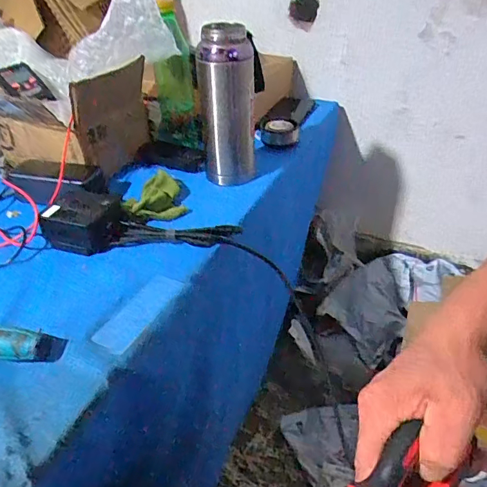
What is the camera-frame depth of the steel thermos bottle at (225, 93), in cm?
64.5
